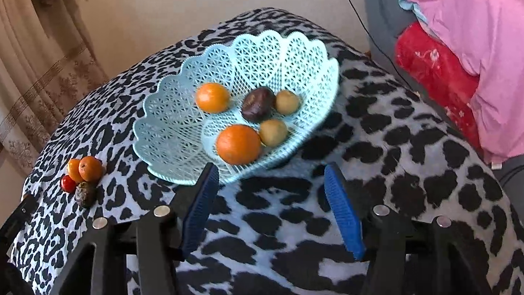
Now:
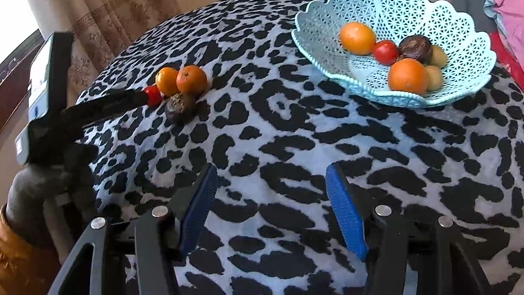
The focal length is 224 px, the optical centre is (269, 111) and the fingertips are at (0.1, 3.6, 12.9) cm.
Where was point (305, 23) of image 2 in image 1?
[155, 104]
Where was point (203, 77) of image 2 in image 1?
[98, 164]
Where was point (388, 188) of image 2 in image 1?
[220, 258]
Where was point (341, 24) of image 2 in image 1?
[195, 91]
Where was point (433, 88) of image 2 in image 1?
[273, 144]
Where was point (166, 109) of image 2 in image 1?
[76, 197]
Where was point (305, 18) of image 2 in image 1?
[155, 99]
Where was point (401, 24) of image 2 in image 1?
[258, 70]
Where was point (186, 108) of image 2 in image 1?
[87, 195]
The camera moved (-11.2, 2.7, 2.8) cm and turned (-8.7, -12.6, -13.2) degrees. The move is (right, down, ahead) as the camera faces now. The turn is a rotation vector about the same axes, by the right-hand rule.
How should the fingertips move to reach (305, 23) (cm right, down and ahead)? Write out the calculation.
In image 1: (155, 104)
Lens distortion: too large to triangulate
Estimated depth ≈ 23.4 cm
Right of the camera ≈ 4.0 cm
Down from the camera ≈ -9.9 cm
From the fingertips = (right, down, depth) − fingertips = (4.0, -9.9, 23.4) − (0.1, 3.6, 12.9) = (3.9, -13.5, 10.5) cm
If I closed now, would that point be between the fingertips? no
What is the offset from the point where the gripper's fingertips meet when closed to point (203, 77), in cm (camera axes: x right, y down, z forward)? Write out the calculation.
In image 1: (98, 164)
Lens distortion: too large to triangulate
Estimated depth ≈ 26.9 cm
Right of the camera ≈ -8.2 cm
Down from the camera ≈ -4.3 cm
From the fingertips = (right, down, depth) − fingertips = (-8.2, -4.3, 26.9) − (0.1, 3.6, 12.9) = (-8.3, -7.9, 14.0) cm
If I closed now, would that point be between the fingertips? no
